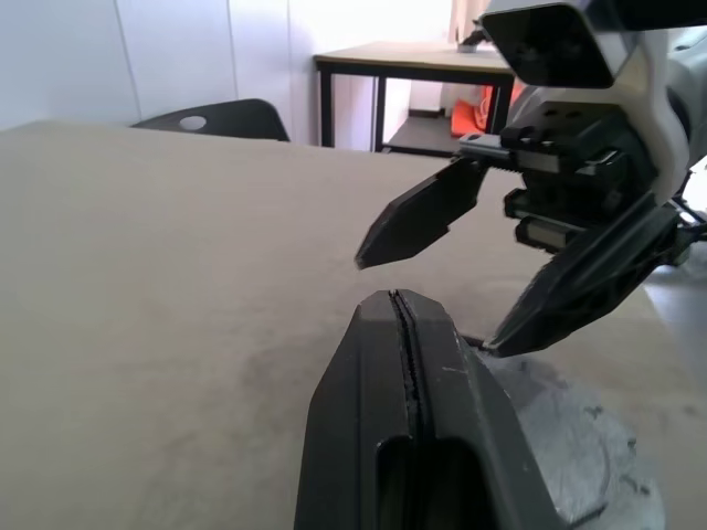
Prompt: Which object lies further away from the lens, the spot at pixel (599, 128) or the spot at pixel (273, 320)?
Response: The spot at pixel (273, 320)

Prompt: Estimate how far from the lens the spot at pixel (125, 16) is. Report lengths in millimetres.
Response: 791 millimeters

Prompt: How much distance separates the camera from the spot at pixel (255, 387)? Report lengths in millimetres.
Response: 201 millimeters

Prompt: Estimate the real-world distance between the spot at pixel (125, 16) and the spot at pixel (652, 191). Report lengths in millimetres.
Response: 941 millimeters

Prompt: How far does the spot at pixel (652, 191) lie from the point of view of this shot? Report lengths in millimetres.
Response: 157 millimeters

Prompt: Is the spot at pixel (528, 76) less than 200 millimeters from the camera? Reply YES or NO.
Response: YES

